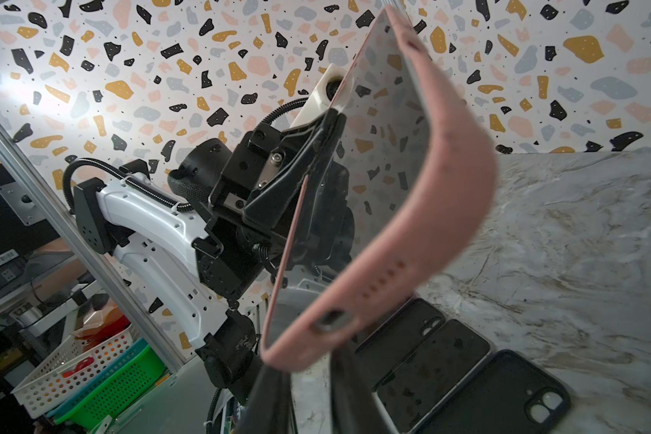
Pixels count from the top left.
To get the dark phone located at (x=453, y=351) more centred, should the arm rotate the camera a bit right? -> yes
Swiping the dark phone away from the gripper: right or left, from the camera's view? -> right
